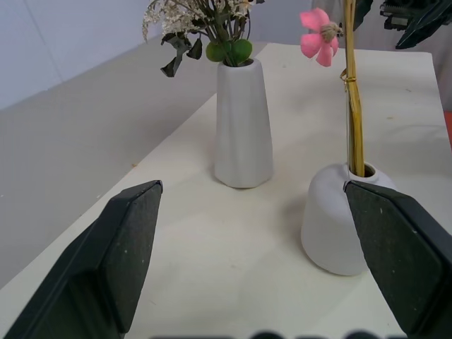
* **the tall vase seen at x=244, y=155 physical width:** 0.060 m
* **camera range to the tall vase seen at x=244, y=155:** 0.319 m
